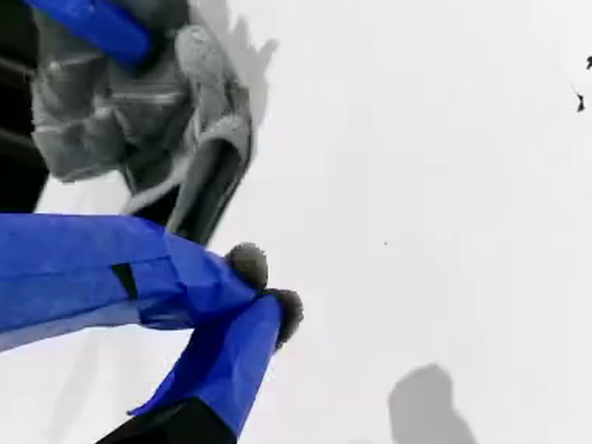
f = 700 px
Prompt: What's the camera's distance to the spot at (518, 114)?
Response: 0.152 meters.

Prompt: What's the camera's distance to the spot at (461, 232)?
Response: 0.157 meters.

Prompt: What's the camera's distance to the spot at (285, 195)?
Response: 0.243 meters.

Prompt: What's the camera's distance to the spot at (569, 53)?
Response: 0.144 meters.

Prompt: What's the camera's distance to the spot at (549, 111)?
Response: 0.144 meters.

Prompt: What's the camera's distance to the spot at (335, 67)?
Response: 0.239 meters.

